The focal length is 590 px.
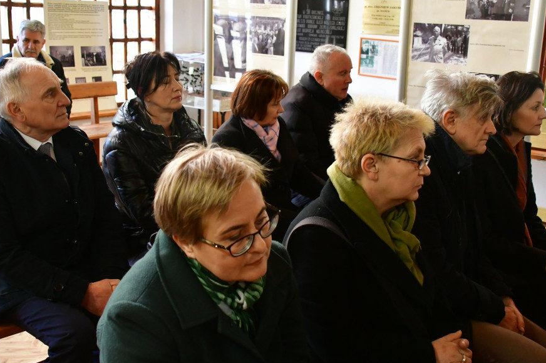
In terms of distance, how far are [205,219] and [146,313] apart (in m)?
0.23

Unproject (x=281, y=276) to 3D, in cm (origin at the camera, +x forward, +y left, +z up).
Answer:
(147, -2, -24)

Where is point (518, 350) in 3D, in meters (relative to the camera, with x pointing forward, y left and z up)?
(2.03, -0.85, -0.59)

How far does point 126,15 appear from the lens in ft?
23.5

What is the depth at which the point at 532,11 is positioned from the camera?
10.1 ft

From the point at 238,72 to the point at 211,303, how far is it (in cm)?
298

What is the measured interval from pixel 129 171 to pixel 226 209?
1.38 metres

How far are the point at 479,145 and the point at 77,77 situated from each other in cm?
528

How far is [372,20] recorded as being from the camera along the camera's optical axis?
4.75m

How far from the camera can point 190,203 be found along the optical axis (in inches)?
50.6

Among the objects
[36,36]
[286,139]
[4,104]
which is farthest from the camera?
[36,36]

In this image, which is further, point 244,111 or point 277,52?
point 277,52

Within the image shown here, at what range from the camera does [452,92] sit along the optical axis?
7.67 ft

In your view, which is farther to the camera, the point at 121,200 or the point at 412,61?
the point at 412,61

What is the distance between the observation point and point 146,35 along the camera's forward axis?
292 inches

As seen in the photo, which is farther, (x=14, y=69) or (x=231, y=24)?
(x=231, y=24)

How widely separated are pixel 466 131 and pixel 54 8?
5.27 metres

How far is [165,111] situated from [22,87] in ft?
2.44

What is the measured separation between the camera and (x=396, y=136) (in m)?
1.83

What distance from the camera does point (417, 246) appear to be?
1880 mm

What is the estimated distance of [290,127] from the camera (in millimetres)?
3337

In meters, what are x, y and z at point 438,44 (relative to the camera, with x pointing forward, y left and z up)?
(3.39, -0.95, 0.79)

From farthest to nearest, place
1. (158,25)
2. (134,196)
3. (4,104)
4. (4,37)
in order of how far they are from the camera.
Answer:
(158,25) > (4,37) > (134,196) > (4,104)
